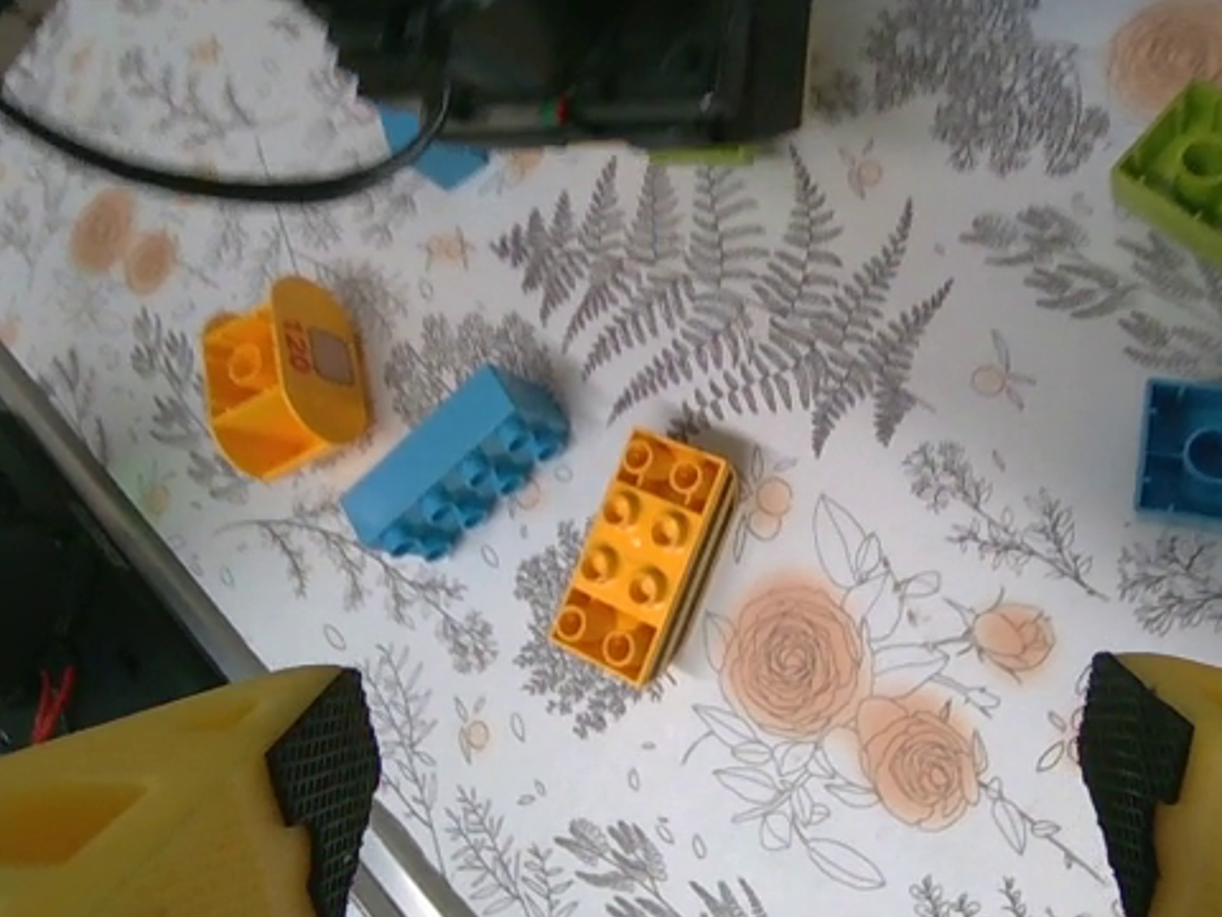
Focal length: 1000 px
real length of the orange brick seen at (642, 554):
0.063 meters
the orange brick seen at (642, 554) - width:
0.034 meters
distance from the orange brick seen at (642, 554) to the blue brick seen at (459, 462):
0.062 meters
